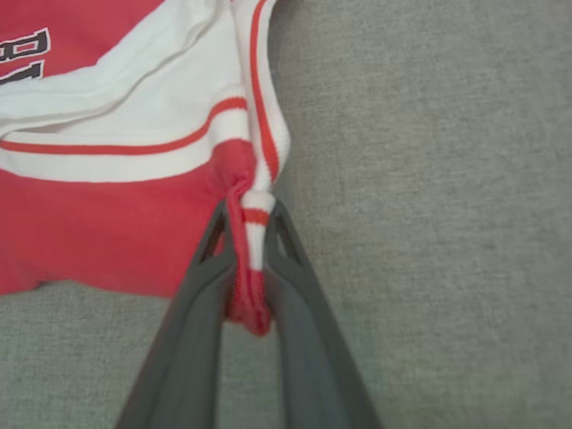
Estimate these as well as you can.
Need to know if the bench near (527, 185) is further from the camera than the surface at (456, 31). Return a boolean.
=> false
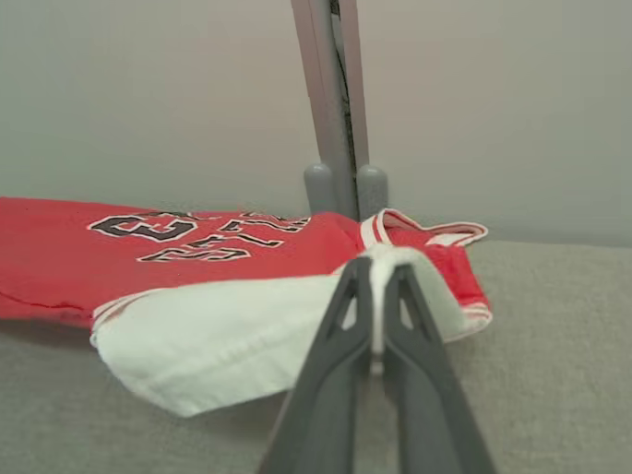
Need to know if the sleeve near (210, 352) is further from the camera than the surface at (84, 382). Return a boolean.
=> false
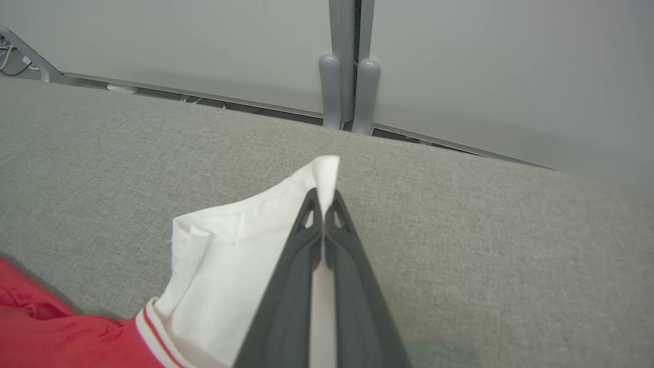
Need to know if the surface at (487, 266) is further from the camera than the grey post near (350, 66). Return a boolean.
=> false
